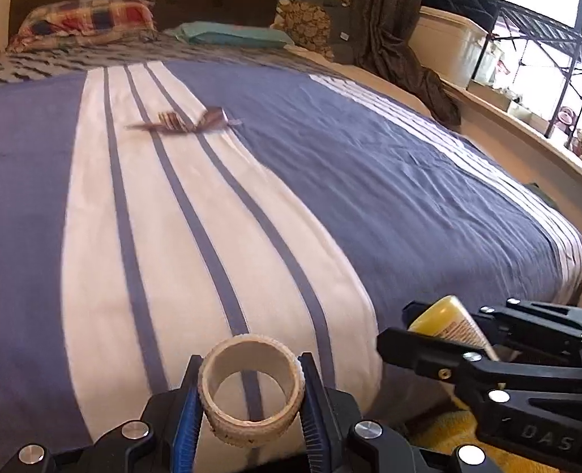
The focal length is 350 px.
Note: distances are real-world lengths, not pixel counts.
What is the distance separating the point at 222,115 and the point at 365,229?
24.3 cm

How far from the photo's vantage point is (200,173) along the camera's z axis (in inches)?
13.05

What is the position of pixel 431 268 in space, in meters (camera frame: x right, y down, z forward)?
(0.123, 0.025, 0.287)

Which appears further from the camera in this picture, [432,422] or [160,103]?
[160,103]

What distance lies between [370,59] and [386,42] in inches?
4.81

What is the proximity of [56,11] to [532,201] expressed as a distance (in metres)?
1.805

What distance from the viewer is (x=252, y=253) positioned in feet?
0.796

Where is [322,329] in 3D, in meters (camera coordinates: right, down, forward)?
(0.021, 0.059, 0.217)

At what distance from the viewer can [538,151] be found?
0.932 m

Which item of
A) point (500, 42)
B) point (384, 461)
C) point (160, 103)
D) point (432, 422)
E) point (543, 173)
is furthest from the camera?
point (500, 42)

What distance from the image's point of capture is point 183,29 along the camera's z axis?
1358 mm

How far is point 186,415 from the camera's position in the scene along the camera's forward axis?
3.05 inches

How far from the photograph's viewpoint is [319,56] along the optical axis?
5.194ft

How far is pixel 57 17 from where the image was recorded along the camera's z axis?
3.378 feet

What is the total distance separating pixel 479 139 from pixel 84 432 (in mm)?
1388

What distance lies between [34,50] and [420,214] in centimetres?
156.9

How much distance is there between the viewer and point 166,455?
0.062 metres

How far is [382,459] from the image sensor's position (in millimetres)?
61

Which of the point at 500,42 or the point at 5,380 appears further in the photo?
the point at 500,42

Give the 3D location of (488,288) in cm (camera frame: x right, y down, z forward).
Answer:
(20.1, 4.6, 31.0)

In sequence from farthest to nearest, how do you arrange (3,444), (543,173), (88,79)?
1. (543,173)
2. (88,79)
3. (3,444)

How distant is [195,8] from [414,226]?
1.862 meters

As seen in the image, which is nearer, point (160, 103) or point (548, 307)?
point (548, 307)
